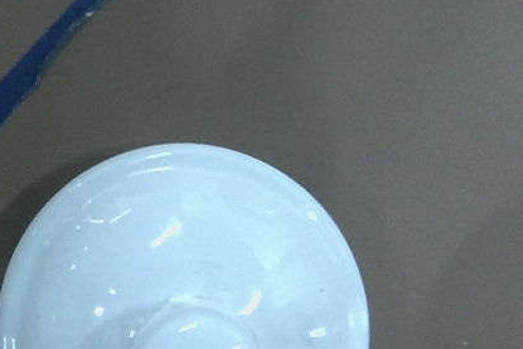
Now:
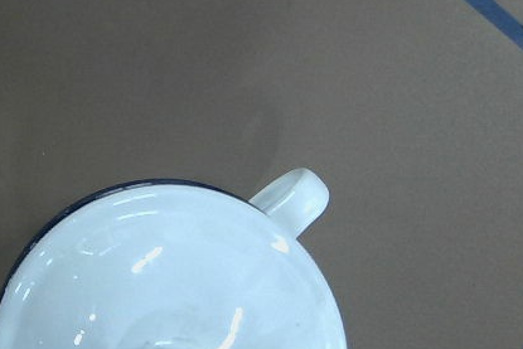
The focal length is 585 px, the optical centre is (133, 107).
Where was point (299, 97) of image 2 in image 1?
out of view
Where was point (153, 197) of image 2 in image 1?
moved
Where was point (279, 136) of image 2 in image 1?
out of view
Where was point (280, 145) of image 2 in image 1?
out of view
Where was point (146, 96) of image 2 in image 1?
out of view
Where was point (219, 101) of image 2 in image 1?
out of view
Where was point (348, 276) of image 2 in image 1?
out of view
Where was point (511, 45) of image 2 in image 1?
out of view
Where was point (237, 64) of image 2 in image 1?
out of view
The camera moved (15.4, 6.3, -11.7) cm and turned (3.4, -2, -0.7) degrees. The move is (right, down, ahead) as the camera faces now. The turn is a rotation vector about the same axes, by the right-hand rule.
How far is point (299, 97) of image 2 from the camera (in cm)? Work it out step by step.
In image 1: out of view, so can't triangulate
Estimated depth ≈ 29.0 cm
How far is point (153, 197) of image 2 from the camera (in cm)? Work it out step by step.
In image 1: it moved, so can't triangulate
Estimated depth ≈ 18.1 cm
